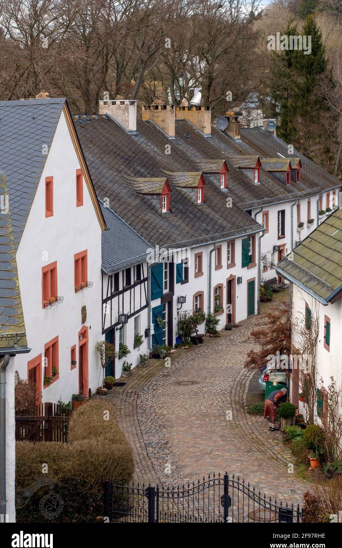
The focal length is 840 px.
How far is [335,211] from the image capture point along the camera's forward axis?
24659 millimetres

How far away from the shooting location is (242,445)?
23.2 meters

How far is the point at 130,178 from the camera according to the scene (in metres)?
35.7

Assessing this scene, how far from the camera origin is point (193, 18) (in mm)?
54561

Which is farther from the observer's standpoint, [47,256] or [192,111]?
[192,111]

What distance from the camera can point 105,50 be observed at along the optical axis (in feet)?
153

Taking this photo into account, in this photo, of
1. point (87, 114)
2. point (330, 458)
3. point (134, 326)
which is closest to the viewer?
point (330, 458)

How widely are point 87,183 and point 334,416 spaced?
413 inches

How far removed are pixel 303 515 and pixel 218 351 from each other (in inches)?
763

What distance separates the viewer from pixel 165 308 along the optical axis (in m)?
34.0

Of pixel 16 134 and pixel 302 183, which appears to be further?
pixel 302 183

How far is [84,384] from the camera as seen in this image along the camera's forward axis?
26.3m

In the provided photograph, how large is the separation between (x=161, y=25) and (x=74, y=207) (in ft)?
86.6

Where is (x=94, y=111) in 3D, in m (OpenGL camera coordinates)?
(-4.41, 9.45, -48.47)

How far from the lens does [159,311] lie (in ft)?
109

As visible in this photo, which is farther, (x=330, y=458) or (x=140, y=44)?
(x=140, y=44)

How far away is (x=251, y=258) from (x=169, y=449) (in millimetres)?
21103

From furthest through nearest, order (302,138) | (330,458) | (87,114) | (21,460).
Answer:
1. (302,138)
2. (87,114)
3. (330,458)
4. (21,460)

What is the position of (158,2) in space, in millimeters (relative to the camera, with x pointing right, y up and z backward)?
(-699, 15488, -47646)

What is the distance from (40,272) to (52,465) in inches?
268

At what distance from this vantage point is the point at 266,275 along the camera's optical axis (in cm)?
4686

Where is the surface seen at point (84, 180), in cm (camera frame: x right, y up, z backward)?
(-261, 283, -2542)

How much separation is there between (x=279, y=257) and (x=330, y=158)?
2270 cm
